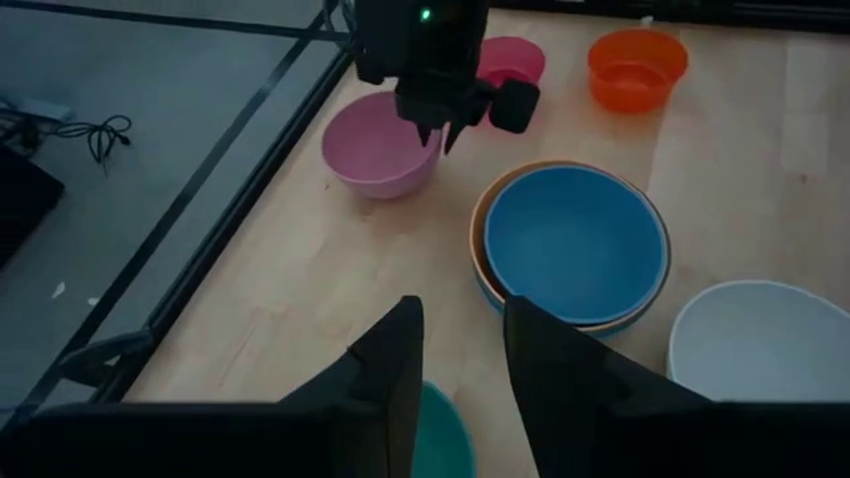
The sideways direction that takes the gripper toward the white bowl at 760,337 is right.
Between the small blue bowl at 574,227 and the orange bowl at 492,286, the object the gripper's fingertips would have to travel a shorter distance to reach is the orange bowl.
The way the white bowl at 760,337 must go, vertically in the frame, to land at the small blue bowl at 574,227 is up.
